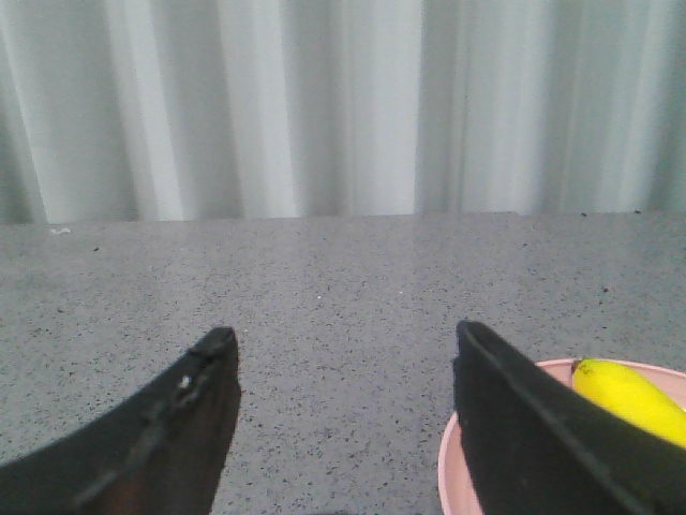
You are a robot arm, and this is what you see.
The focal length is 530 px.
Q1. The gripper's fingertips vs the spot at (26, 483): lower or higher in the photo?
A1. The gripper's fingertips are higher in the photo.

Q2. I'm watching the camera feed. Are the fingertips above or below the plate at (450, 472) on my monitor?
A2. The fingertips appear above the plate at (450, 472) in the camera image.

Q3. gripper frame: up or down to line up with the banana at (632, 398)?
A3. Go down.

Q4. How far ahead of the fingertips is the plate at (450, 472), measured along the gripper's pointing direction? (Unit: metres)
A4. 0.112 m or so.

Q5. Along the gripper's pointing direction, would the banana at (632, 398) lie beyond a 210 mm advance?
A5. No

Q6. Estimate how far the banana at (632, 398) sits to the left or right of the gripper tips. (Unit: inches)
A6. I'd say 6.1 in to the right.

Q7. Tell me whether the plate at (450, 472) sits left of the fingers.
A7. No

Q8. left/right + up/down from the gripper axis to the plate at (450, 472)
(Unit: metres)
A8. Move the gripper 0.056 m to the right and 0.134 m down.

